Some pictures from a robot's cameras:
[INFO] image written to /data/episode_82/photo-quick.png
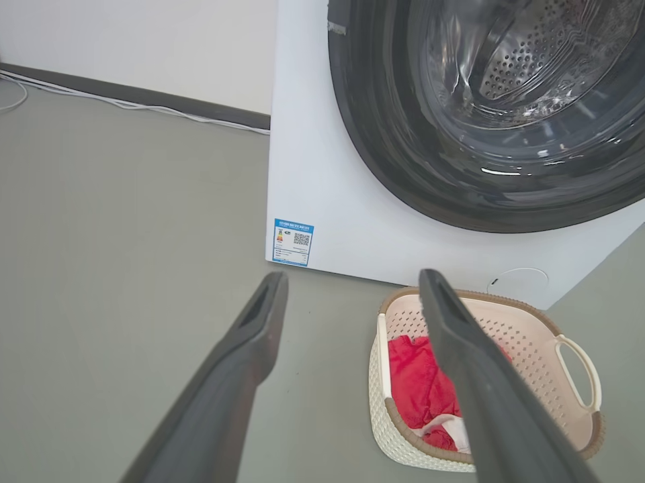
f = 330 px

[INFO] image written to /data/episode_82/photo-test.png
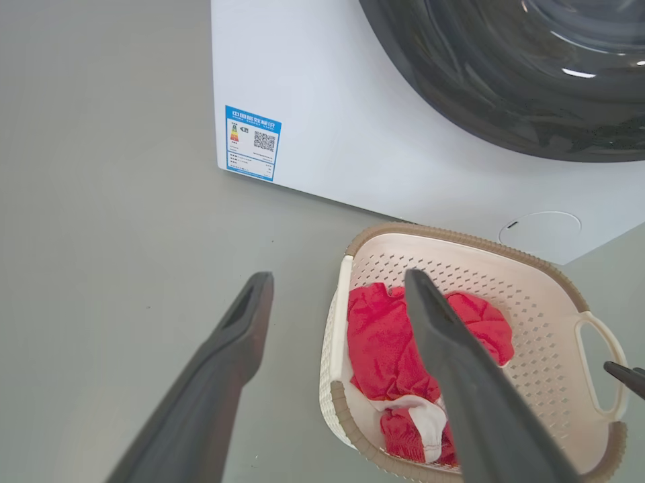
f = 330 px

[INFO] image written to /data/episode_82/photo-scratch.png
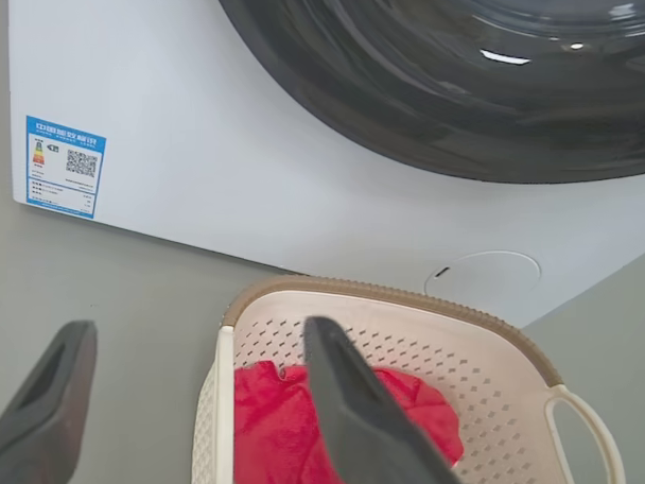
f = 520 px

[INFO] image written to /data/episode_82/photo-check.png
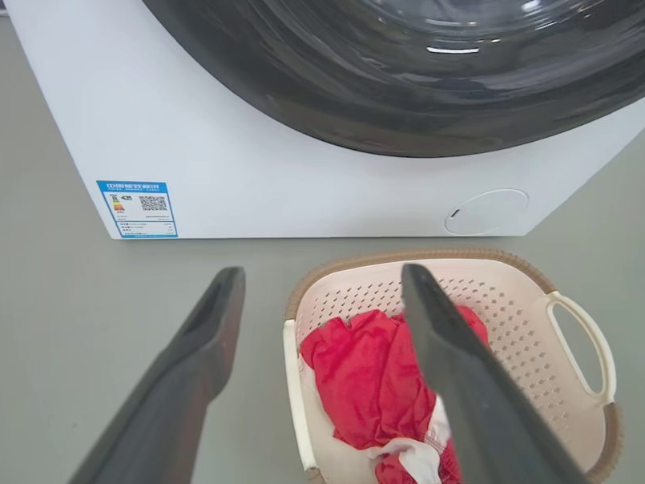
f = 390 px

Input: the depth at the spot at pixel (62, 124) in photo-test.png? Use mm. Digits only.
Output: 496
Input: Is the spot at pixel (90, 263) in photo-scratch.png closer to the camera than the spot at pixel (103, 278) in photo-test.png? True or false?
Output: False.
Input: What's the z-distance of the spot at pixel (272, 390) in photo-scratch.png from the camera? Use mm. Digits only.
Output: 463
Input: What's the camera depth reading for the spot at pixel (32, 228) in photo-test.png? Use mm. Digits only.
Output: 418
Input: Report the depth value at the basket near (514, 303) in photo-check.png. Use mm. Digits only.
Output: 452
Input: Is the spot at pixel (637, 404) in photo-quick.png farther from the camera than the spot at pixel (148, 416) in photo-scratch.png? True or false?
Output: True.
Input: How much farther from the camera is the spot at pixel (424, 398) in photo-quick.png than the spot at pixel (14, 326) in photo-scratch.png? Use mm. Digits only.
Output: 68
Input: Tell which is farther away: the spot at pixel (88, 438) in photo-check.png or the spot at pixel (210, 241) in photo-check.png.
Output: spot at pixel (210, 241) in photo-check.png
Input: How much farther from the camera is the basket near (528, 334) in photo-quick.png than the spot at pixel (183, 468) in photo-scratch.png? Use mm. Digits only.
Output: 115
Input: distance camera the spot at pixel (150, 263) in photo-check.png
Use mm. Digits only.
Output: 497
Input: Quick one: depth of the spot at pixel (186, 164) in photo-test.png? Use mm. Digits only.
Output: 509
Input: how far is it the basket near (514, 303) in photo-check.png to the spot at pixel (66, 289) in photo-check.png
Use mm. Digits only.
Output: 525
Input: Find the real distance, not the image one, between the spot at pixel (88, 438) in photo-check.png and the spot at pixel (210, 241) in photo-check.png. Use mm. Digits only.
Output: 256
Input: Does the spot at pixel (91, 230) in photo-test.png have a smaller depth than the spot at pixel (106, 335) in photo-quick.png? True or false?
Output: True.
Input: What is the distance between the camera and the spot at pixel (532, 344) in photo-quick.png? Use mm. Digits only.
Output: 529
